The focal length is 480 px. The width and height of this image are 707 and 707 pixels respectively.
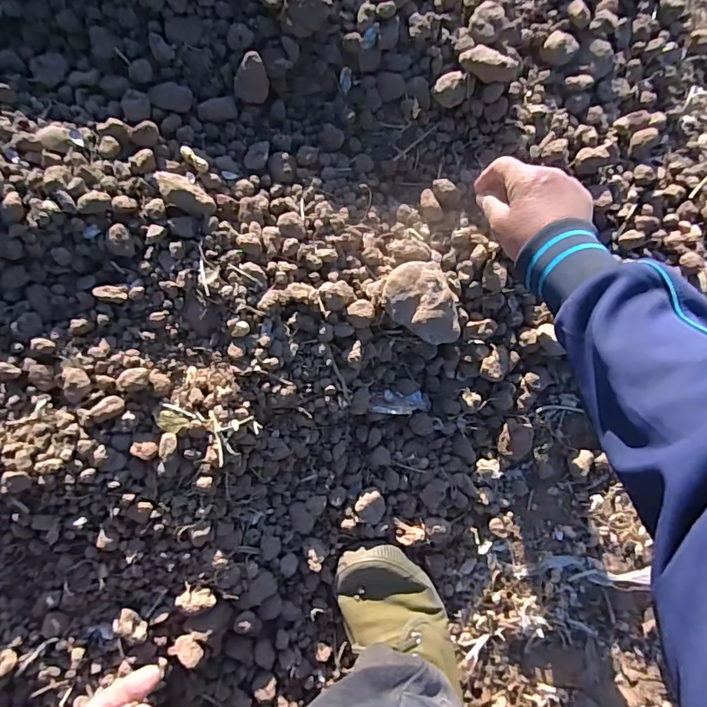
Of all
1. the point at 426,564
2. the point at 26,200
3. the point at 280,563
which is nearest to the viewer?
the point at 26,200

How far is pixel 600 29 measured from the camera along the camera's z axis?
47.0 centimetres

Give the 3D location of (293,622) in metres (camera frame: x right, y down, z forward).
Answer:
(-0.060, 0.267, 0.480)

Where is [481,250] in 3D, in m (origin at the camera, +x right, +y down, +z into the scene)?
(0.124, -0.100, 0.469)

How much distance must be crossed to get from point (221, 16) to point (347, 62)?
0.112 m

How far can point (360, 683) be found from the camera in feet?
1.193

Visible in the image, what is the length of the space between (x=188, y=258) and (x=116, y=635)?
32.8cm

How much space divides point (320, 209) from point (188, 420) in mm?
218

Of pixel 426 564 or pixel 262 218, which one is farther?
pixel 426 564

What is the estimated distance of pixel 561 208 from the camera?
0.371m

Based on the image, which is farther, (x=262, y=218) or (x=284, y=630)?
(x=284, y=630)

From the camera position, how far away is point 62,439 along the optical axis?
15.12 inches

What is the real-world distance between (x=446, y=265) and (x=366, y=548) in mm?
289

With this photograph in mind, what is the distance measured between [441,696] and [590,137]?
1.758ft

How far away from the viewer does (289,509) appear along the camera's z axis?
46.4 centimetres

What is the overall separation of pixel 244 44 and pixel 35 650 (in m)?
0.533

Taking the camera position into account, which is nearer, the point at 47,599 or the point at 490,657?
the point at 47,599

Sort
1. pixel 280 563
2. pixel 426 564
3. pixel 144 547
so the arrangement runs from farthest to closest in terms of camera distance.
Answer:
pixel 426 564
pixel 280 563
pixel 144 547

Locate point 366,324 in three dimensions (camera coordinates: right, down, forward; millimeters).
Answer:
(11, -26, 439)

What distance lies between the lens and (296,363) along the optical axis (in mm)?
431

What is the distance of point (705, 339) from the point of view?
0.281 metres

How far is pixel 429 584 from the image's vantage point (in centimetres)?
49.3

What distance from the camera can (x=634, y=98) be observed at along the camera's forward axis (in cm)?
49.5
